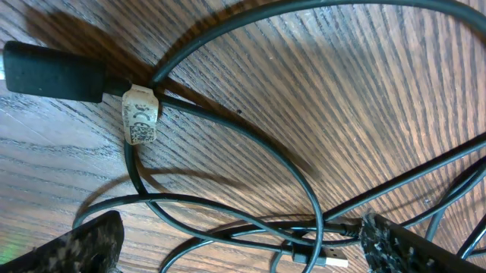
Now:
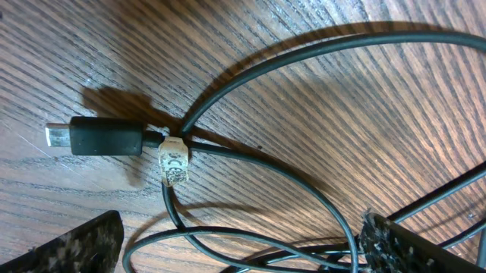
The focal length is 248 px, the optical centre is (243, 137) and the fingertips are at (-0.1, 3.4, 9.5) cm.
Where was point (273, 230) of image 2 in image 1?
[241, 203]
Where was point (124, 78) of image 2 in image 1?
[84, 3]
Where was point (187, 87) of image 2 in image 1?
[164, 28]
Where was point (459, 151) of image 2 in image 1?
[431, 137]
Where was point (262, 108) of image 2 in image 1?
[247, 65]
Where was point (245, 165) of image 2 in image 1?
[221, 130]
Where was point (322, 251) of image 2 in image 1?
[288, 227]
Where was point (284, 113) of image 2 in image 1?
[270, 75]
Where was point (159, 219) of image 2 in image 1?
[119, 183]
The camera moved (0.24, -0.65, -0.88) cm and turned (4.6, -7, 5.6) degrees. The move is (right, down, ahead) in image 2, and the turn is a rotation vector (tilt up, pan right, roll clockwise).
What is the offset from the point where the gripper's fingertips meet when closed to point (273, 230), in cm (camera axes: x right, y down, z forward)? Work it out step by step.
In image 1: (241, 203)
Lens distortion: small
Corrected for the turn = (241, 203) rotated by (-4.6, 7, -5.6) degrees = (279, 224)
Parallax in x = 279 − 273 = 6 px, too small to triangulate
Depth by eye ≈ 12.9 cm
Right of the camera = (x − centre x) × depth ÷ focal length = (273 − 243) × 12.9 ÷ 248 = 1.6 cm
Down from the camera = (y − centre y) × depth ÷ focal length = (230 − 137) × 12.9 ÷ 248 = 4.8 cm
Offset = (right, down, depth) − fingertips = (1.6, 4.8, 12.9) − (-0.1, 3.4, 9.5) = (1.7, 1.4, 3.4) cm
Between the fingers? no
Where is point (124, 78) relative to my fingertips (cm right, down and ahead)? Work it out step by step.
In image 1: (84, 3)
Lens distortion: small
Corrected for the turn = (84, 3) rotated by (-4.6, 7, -5.6) degrees = (119, 48)
Parallax in y = 48 − 78 = -30 px
Pixels from centre = 48 − 137 = -89 px
Depth = (focal length × move down − pixels from centre × move ahead) ÷ parallax = (248 × (-0.65) − (-89) × (-0.88)) ÷ (-30) = (-161.2 − 78.32) ÷ (-30) = -239.52 ÷ (-30) = 8.0 cm
Right of the camera = (x − centre x) × depth ÷ focal length = (124 − 243) × 8.0 ÷ 248 = -3.8 cm
Down from the camera = (y − centre y) × depth ÷ focal length = (78 − 137) × 8.0 ÷ 248 = -1.9 cm
Offset = (right, down, depth) − fingertips = (-3.8, -1.9, 8.0) − (-0.1, 3.4, 9.5) = (-3.7, -5.3, -1.5) cm
Between the fingers? no
